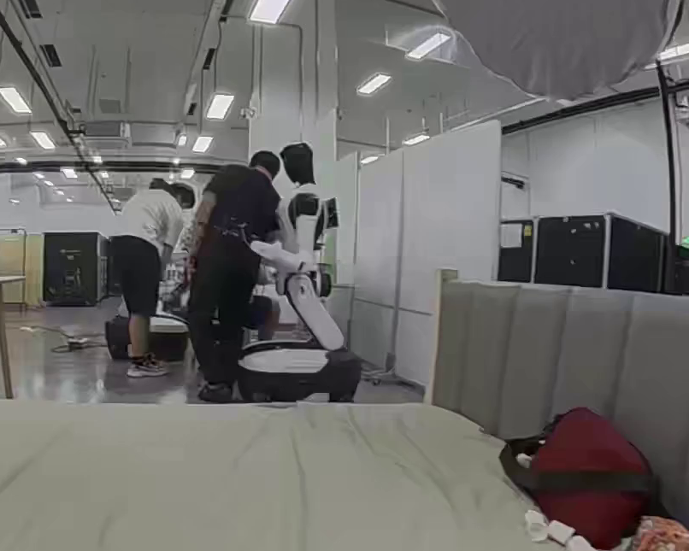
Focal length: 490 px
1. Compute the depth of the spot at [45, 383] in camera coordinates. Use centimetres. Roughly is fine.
274 centimetres
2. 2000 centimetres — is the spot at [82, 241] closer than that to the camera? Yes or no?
Yes
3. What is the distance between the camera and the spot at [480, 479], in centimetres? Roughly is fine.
79 centimetres
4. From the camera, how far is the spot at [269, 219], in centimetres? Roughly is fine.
277 centimetres
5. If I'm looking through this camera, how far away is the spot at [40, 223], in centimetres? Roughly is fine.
691 centimetres
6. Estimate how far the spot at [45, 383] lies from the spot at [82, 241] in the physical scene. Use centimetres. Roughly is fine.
512 centimetres
